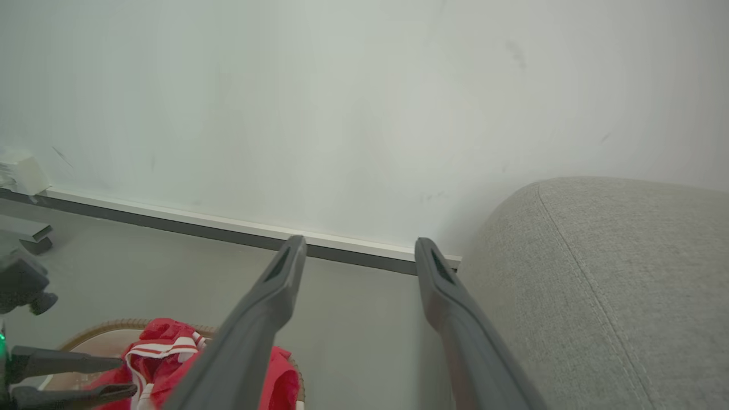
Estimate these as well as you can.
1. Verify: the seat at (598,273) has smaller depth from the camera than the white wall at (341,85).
Yep
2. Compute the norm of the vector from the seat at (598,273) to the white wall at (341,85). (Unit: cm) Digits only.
39.1
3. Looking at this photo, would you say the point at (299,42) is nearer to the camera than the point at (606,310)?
Nope
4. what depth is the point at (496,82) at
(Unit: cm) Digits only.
37.6
